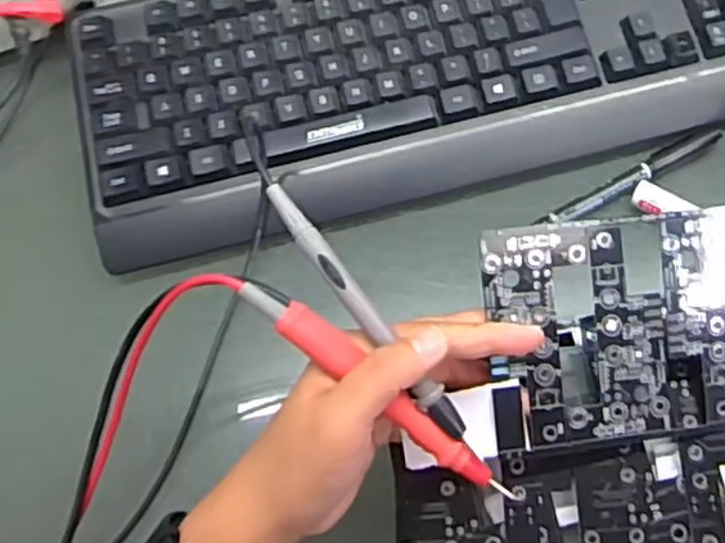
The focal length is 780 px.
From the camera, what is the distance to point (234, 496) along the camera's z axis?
331mm

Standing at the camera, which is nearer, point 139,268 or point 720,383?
point 720,383

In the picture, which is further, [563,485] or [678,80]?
[678,80]

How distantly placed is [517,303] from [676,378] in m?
0.10

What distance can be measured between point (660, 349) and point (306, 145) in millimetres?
216

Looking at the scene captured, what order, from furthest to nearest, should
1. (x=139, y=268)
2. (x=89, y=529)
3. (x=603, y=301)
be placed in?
(x=139, y=268)
(x=89, y=529)
(x=603, y=301)

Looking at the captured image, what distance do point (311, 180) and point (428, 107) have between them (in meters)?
0.08

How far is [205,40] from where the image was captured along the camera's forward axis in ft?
1.51

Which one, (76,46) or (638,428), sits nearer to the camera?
(638,428)

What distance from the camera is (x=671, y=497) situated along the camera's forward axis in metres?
0.35

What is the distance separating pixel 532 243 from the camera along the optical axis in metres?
0.34

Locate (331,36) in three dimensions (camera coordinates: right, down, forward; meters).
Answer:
(-0.016, -0.135, 0.451)

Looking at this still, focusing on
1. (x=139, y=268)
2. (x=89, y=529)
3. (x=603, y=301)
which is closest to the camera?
(x=603, y=301)

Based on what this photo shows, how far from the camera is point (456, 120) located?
0.43 metres

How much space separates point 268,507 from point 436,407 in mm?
76

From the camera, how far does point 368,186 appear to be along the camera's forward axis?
44.0cm

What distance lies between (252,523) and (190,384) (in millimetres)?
121

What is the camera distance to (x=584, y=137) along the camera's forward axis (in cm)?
43.1

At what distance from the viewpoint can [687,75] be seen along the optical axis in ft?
1.40

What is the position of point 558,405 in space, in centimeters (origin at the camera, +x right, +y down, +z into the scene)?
(9.0, 6.1, 34.9)

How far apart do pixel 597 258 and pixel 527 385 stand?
6.6cm

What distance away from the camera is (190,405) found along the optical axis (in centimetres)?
42.7

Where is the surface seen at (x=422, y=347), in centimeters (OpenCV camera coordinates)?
(2.5, 3.0, 31.3)
